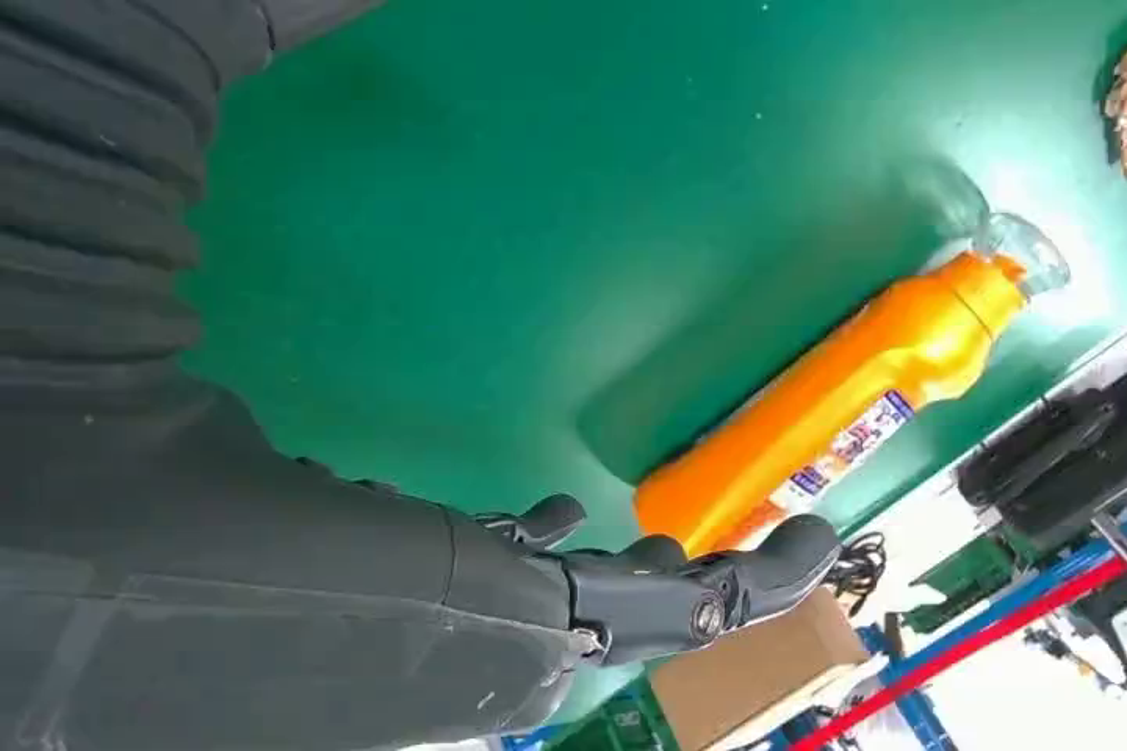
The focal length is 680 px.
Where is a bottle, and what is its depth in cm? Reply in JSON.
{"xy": [900, 360], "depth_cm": 37.9}
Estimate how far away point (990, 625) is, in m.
2.126
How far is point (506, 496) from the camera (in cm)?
39.8
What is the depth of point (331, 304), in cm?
24.7
